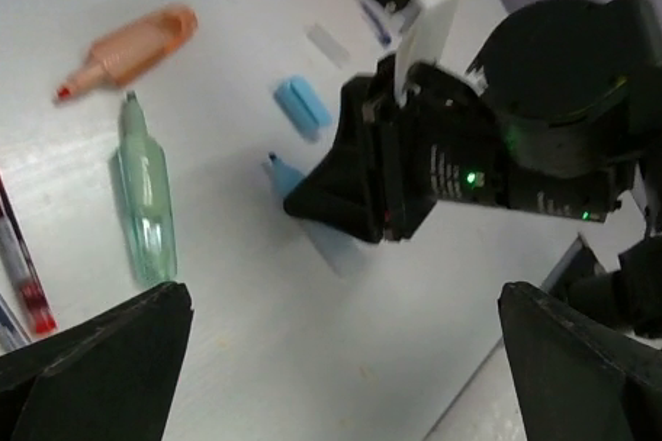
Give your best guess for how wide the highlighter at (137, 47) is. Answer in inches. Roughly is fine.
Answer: 1 inch
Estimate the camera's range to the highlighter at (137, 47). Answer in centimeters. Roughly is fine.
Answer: 34 centimeters
